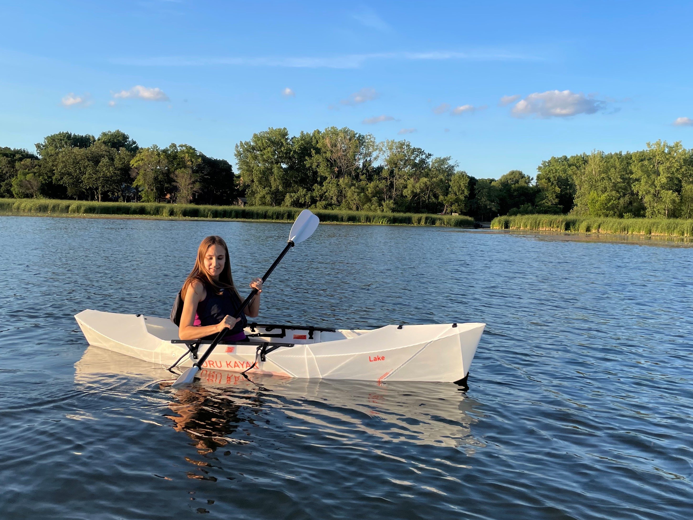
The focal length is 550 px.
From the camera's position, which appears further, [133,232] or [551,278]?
[133,232]

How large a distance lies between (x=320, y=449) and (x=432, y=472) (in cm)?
93

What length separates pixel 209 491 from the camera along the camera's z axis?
3886mm

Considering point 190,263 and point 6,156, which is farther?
point 6,156

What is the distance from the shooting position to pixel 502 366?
7.30 m

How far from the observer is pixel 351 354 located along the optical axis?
6064mm

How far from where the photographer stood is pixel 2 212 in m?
42.4

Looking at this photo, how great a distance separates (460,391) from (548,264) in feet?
51.9

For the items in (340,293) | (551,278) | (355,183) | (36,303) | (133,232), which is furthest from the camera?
(355,183)

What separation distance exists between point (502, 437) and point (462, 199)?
68.4m

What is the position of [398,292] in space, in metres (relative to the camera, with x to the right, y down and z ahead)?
(1.23, 0.78, 13.19)

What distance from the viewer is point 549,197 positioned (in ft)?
261

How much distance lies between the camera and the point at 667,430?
207 inches

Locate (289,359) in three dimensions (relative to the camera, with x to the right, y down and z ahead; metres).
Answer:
(-0.64, 1.10, 6.15)

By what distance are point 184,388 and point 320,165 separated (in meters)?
66.4

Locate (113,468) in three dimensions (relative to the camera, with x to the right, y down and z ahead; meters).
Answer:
(-1.76, 1.57, 4.13)

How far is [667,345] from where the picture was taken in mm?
8734

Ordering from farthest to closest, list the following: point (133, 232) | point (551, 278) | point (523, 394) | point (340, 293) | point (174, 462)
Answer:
point (133, 232), point (551, 278), point (340, 293), point (523, 394), point (174, 462)

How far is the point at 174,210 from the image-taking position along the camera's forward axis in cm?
4849

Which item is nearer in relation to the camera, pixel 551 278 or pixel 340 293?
pixel 340 293

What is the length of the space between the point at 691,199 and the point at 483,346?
67.0 m

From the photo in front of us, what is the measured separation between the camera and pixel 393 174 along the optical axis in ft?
234

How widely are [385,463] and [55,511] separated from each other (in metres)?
2.34
